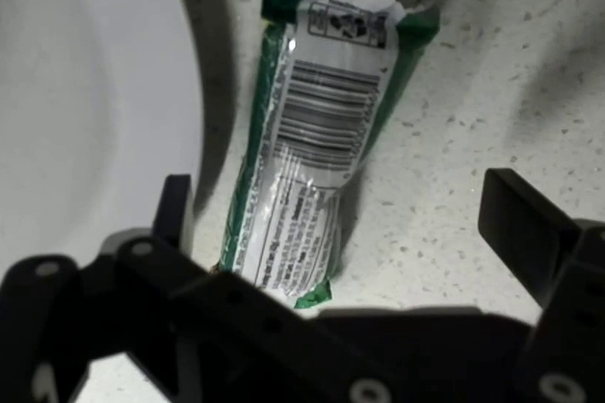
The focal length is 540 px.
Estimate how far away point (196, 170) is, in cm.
18.0
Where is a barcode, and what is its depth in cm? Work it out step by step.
Pixel: (330, 96)
Edges: (316, 167), (336, 68)
Span in pixels = √((336 − 316)² + (167 − 68)²) = 101 px
Actual span ≈ 3.1 cm
Distance = focal length × actual span ÷ span in pixels = 540 × 3.1 ÷ 101 = 16.6 cm
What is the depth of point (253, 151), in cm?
16.9
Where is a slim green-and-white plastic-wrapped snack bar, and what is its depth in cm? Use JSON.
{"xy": [344, 45], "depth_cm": 14.9}
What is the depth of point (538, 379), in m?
0.07
